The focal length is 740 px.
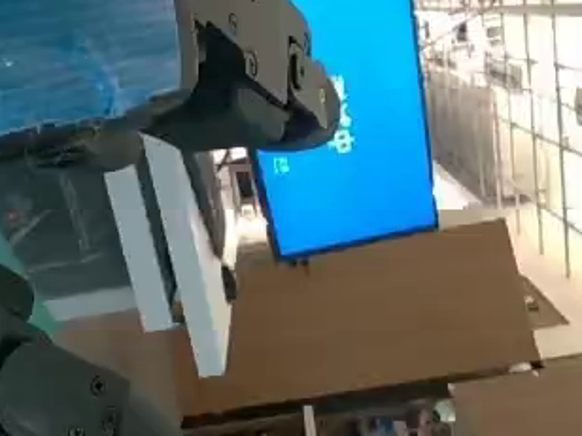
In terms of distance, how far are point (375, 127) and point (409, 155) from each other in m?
0.09

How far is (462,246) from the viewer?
3.33m

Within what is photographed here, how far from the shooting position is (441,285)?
3216mm

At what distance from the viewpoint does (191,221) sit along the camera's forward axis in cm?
143.7

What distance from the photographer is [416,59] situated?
58.52 inches

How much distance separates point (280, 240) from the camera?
163.1 centimetres

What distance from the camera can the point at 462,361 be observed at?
119.59 inches

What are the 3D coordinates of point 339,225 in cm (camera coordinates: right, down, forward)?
(9.9, 1.8, 161.2)

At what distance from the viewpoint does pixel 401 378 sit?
117.86 inches

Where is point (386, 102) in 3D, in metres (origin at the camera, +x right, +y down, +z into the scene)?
(0.183, -0.224, 1.511)

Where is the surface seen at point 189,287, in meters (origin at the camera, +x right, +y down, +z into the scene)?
(-0.199, 0.138, 1.440)

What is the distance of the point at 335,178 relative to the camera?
61.67 inches

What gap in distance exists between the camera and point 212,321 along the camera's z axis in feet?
4.82
